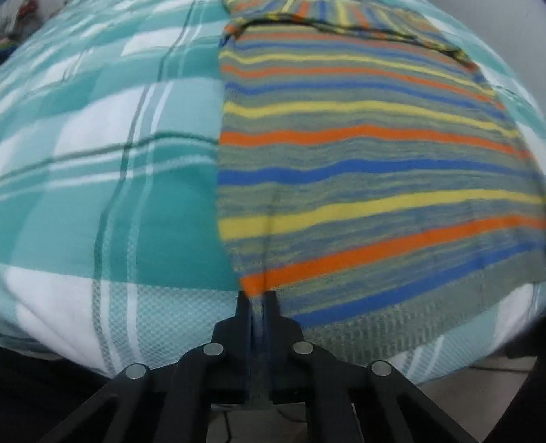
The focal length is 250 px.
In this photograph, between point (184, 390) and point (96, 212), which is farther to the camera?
point (96, 212)

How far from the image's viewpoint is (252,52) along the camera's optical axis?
19.6 cm

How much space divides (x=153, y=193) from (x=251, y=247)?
64mm

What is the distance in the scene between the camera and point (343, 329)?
0.103 meters

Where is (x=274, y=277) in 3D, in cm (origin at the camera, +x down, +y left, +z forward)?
(2.5, -0.1, 11.0)

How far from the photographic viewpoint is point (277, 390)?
0.061 meters

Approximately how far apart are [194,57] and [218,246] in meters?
0.200

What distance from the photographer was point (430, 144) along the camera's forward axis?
15.3 cm

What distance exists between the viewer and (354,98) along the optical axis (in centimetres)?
16.8

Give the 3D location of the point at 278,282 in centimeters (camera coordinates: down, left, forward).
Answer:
(2.7, -0.3, 11.0)

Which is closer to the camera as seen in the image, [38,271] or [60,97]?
[38,271]

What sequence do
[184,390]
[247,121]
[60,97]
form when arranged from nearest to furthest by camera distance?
[184,390], [247,121], [60,97]

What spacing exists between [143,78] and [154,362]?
232mm

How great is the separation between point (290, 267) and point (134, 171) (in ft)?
0.353

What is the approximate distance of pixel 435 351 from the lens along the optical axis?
0.342 ft

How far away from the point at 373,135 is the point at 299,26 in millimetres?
191

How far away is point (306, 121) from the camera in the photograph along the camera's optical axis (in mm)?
152

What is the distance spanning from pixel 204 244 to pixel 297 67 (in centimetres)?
16.7

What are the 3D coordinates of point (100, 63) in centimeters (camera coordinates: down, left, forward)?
(-20.3, 20.7, 21.3)

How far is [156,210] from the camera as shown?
0.122 m

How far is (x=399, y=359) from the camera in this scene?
102 mm

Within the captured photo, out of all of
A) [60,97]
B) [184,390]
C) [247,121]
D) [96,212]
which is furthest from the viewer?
[60,97]

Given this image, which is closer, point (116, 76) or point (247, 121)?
point (247, 121)
